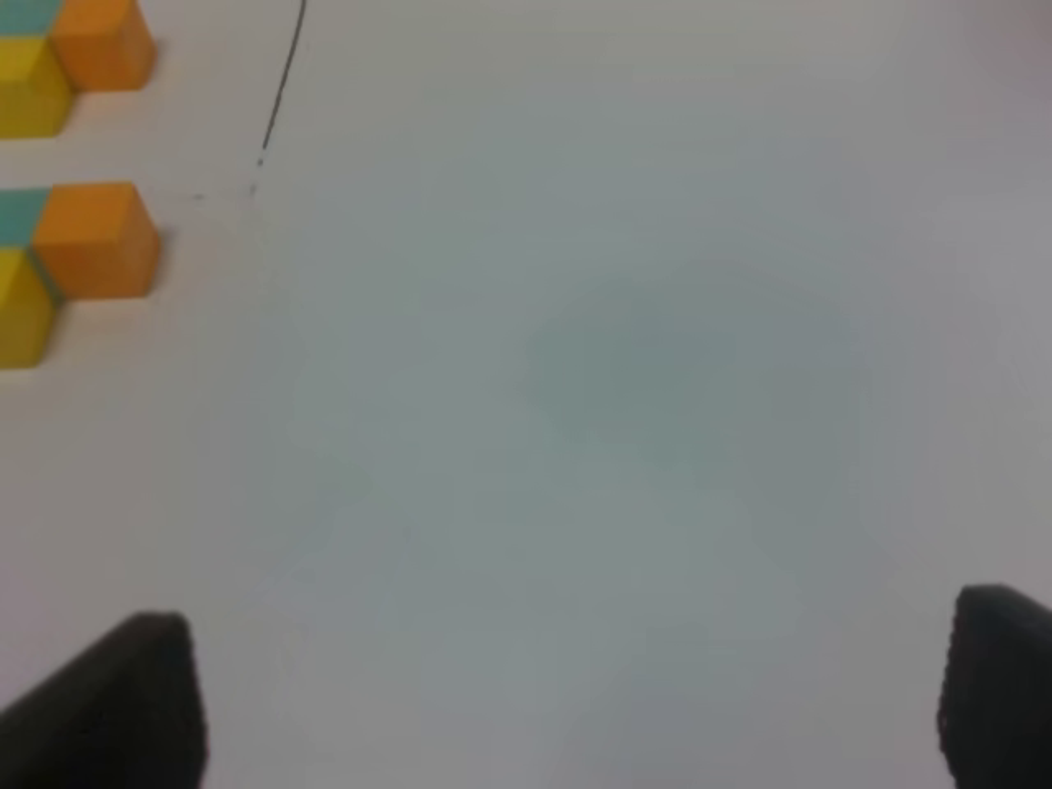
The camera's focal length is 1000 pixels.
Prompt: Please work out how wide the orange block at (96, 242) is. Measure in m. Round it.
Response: 0.06 meters.

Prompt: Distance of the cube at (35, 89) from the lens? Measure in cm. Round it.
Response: 57 centimeters.

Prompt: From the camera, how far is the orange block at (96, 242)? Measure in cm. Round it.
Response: 47 centimeters.

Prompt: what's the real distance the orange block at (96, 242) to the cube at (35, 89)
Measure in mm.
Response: 156 millimeters.

